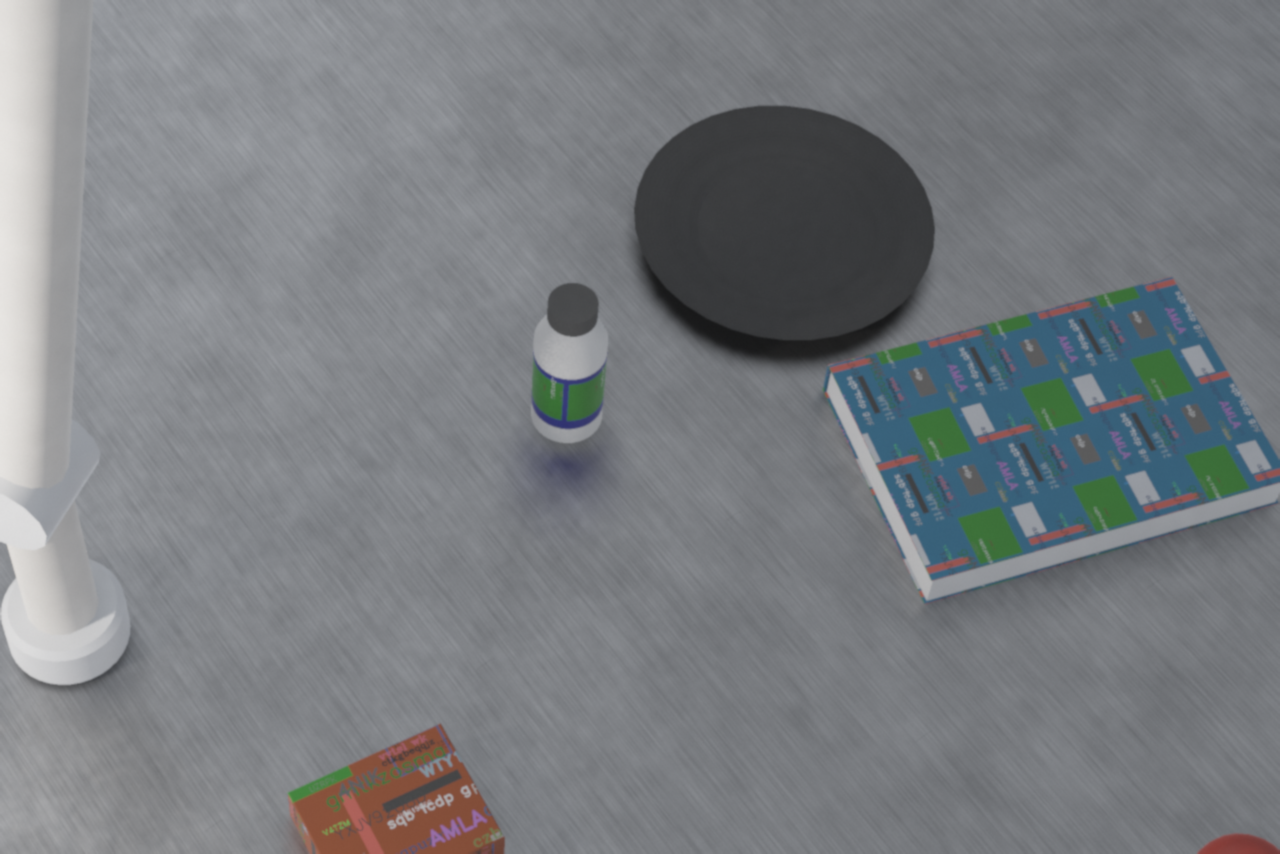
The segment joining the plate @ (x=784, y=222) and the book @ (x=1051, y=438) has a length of 0.24 metres.
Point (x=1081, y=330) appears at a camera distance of 1.57 metres.
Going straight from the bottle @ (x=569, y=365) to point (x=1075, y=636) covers 0.34 metres.
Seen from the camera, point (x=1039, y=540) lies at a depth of 1.48 metres.
